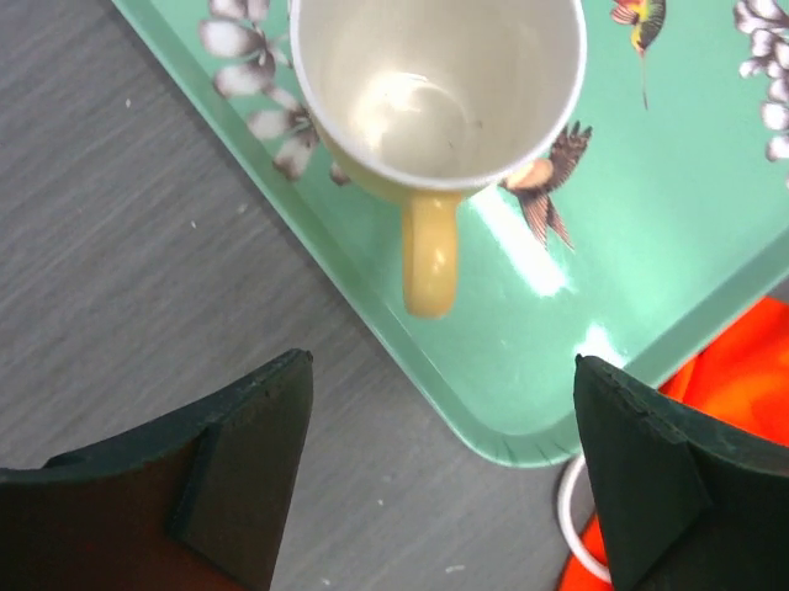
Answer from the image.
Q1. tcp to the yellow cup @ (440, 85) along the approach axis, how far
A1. 5.7 inches

